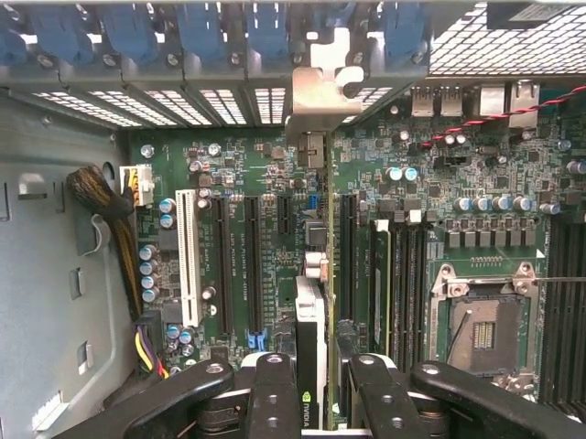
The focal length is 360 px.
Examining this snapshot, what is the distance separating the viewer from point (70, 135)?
6.75 inches

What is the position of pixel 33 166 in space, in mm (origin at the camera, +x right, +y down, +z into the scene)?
(-106, -23, 146)

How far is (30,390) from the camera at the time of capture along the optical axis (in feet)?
0.462

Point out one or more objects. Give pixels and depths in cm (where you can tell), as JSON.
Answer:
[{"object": "bare processor socket", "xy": [481, 329], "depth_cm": 24.7}, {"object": "gpu", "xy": [317, 302]}]

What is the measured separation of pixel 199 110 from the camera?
17.1 centimetres

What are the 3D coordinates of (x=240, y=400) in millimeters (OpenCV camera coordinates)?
(-14, 48, 97)

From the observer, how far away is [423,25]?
0.106 meters

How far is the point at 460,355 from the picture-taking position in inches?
9.79

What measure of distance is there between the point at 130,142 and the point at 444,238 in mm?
213

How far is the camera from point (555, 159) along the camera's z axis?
0.238 m

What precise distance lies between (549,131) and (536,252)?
8.2 centimetres

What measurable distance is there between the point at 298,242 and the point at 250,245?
3.1 cm

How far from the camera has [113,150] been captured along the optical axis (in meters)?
0.218

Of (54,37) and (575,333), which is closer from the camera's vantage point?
(54,37)

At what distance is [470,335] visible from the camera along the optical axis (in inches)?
9.74

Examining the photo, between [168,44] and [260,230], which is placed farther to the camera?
[260,230]

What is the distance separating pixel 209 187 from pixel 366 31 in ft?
0.465

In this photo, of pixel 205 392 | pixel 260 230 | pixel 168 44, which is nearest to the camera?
pixel 205 392
